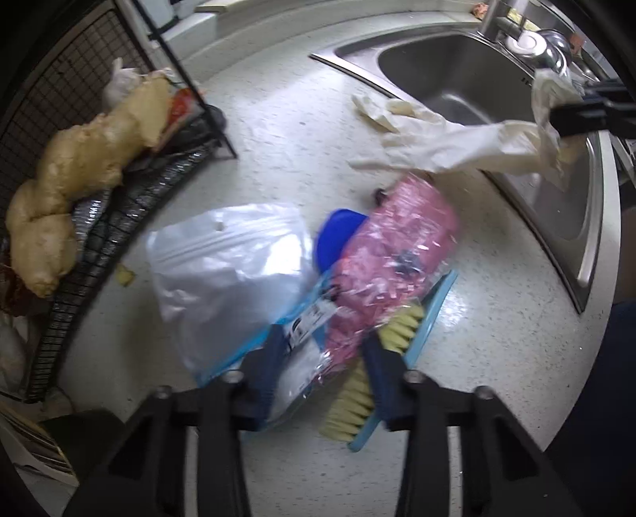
Of the point at column 267, row 460 and the point at column 217, row 406, nearest the camera position is the point at column 217, row 406.
The point at column 258, row 150 lies at roughly 18.3 centimeters from the camera.
Seen from the camera, the point at column 445, row 158 lies at a depth of 14.9 centimeters.
Relative to the camera, the point at column 340, row 221 sits at a depth of 15.7 centimeters.
